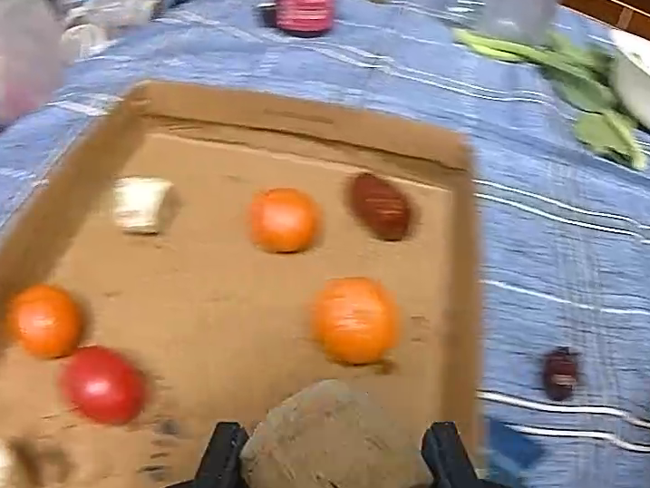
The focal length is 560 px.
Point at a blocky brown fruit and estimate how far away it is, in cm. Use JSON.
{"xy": [330, 483], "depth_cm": 9.4}
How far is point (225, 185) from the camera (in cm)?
30.5
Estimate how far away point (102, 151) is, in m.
0.29
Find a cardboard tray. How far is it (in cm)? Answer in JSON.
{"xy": [176, 107], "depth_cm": 31.7}
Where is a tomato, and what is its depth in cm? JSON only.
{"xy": [103, 384], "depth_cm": 19.1}
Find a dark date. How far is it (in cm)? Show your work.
Position in the image: (380, 206)
Edge pixels: (349, 182), (411, 231)
Size in pixels = sqrt((411 - 349)^2 + (231 - 182)^2) = 79 px
True size ≈ 4.2 cm
Distance = focal length * true size / size in pixels = 560 * 4.2 / 79 = 29.8 cm
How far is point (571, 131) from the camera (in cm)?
40.0
